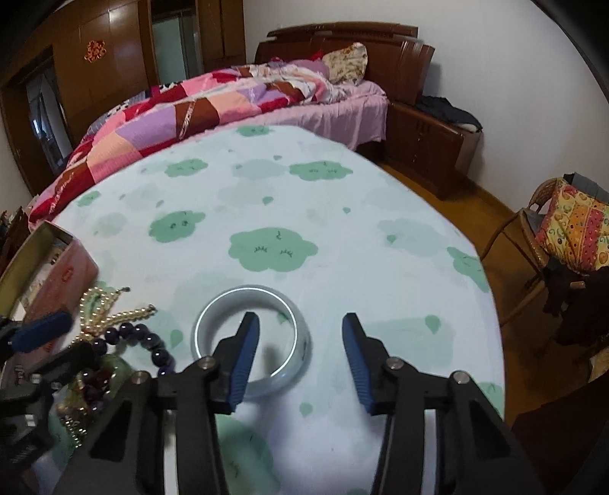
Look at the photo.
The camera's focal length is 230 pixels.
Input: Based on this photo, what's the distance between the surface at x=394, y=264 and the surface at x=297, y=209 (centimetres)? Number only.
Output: 9.8
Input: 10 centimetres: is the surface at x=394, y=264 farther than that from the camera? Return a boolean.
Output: True
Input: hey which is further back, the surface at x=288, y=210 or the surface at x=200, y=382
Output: surface at x=288, y=210
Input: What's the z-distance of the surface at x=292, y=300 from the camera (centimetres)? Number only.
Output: 15.5
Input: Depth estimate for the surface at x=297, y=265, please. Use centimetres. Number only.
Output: 17.2
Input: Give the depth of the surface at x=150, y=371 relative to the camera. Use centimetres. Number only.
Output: 12.2
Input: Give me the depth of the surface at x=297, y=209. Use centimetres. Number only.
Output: 21.0
